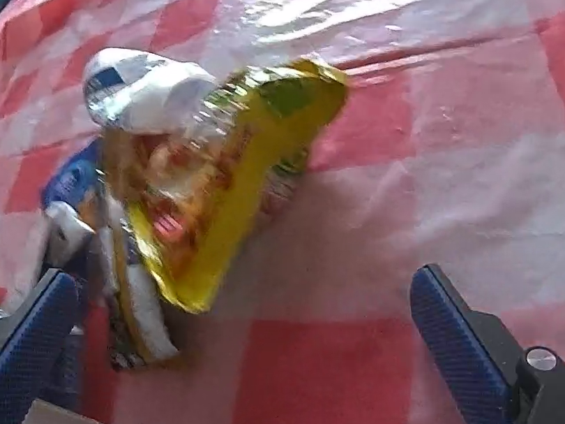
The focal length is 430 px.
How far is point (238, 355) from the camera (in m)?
0.137
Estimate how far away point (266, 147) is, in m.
0.143
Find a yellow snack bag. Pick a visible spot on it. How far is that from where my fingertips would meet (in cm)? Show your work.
Where the fingertips would meet: pixel (252, 272), depth ~ 12.9 cm
Yellow snack bag: pixel (192, 213), depth ~ 13.4 cm
Forward = object depth - fingertip depth = 13.4 - 12.9 = 0.5 cm
Right of the fingertips ~ -1.9 cm
Down from the fingertips ~ -1.8 cm
Straight-line distance = sqrt(forward**2 + right**2 + down**2) = sqrt(0.5**2 + (-1.9)**2 + (-1.8)**2) = 2.7 cm
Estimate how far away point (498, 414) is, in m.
0.059
